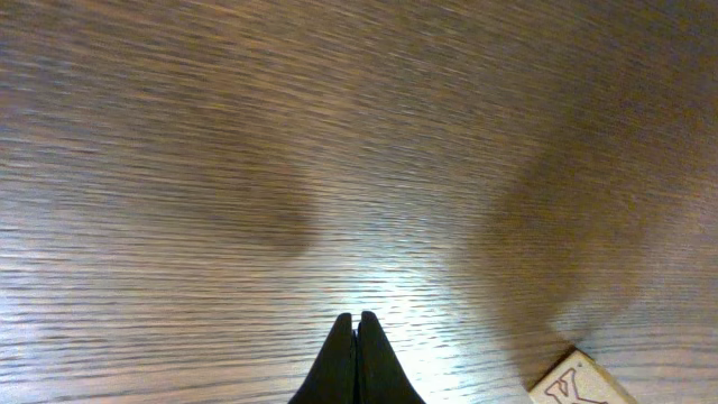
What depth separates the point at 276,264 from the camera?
0.353 ft

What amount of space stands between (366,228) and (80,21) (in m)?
0.084

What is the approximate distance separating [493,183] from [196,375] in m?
0.113

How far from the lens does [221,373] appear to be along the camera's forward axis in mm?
115

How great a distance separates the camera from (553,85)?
0.376 feet

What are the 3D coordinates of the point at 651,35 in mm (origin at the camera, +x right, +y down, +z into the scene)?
(96, -55, 119)

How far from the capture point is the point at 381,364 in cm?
6.9

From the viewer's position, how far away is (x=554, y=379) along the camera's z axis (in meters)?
0.167

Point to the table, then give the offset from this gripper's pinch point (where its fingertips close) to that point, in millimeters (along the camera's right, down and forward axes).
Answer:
(168,90), offset (-44, -60, -11)

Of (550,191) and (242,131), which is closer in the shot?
(242,131)

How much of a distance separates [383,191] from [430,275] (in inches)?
1.46

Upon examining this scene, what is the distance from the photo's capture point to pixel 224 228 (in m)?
0.100

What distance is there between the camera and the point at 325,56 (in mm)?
92

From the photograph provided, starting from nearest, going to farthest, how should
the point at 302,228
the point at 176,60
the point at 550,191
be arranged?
the point at 176,60
the point at 302,228
the point at 550,191

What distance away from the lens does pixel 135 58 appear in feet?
0.265

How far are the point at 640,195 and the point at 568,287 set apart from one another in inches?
1.82

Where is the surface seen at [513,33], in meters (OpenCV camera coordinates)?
(0.044, -0.049, 0.105)

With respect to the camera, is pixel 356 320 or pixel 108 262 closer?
pixel 108 262
